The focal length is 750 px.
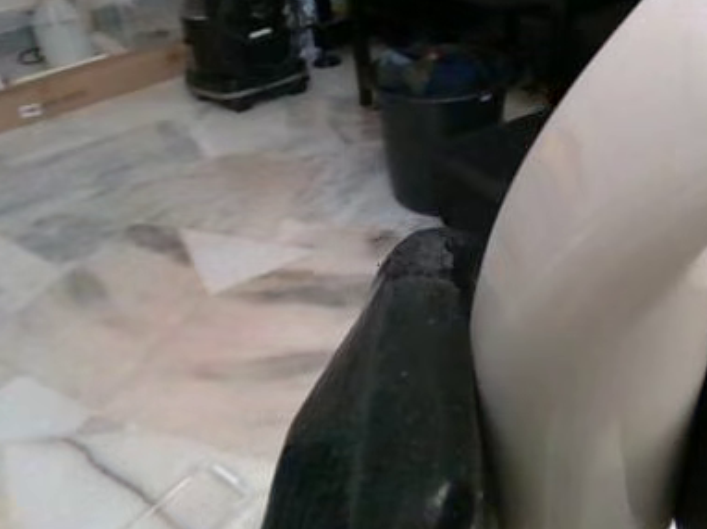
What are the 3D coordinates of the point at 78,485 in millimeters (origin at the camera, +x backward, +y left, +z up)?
(-1063, 366, -296)

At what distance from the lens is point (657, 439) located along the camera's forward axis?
0.207 feet

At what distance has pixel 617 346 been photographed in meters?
0.058

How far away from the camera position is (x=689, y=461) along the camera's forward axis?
0.066 metres

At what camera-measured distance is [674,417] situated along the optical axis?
0.062m

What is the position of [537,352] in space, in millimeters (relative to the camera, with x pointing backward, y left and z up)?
(-61, -15, -7)

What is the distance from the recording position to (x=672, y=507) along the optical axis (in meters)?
0.073

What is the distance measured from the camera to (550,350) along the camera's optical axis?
0.060m

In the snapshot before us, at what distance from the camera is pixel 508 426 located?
0.218 feet

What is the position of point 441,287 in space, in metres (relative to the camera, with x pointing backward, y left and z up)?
(-0.073, -0.009, -0.002)

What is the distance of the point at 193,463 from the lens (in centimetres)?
106.7

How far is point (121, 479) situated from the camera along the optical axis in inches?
41.78
